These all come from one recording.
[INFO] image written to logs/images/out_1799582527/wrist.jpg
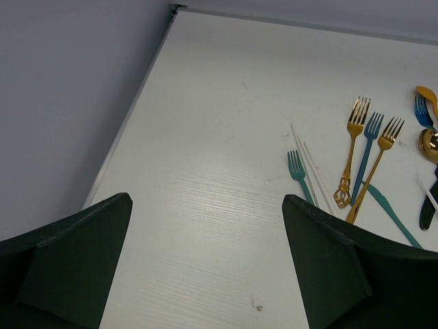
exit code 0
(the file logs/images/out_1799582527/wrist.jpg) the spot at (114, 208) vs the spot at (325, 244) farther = The spot at (114, 208)
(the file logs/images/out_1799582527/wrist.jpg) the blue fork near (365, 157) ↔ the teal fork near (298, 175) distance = 11.5 cm
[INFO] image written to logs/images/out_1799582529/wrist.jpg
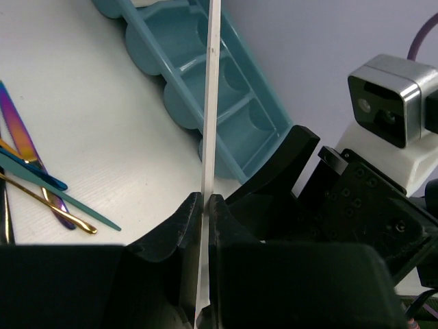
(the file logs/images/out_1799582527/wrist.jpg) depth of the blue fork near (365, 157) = 43.5 cm
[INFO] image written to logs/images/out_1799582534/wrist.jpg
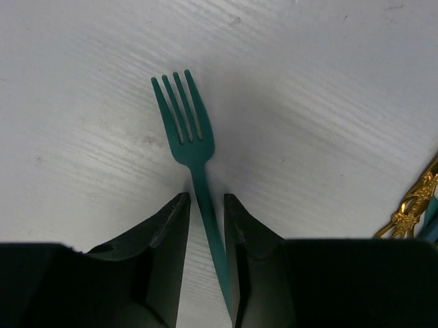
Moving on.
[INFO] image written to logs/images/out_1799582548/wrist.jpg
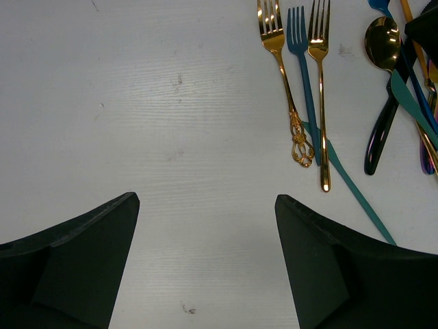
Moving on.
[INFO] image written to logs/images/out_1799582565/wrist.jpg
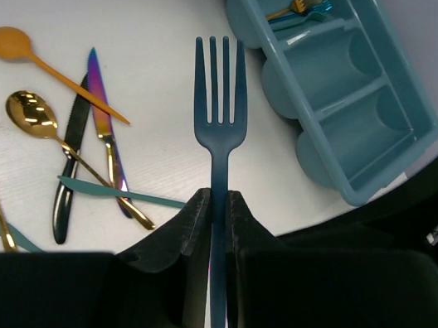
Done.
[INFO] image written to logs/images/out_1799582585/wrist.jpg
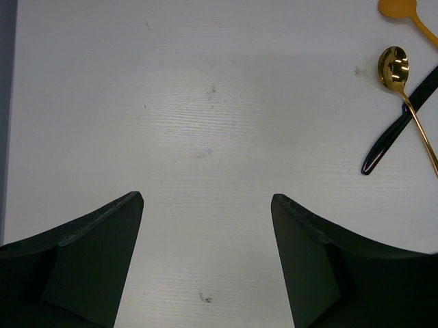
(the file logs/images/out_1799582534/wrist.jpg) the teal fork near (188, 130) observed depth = 13.6 cm
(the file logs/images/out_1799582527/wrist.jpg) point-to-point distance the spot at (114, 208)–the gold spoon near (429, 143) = 49.7 cm
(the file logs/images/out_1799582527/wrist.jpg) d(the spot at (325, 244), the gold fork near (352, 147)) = 40.4 cm
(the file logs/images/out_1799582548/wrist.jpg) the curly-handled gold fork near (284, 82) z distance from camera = 30.6 cm
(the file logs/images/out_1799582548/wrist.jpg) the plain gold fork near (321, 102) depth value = 30.6 cm
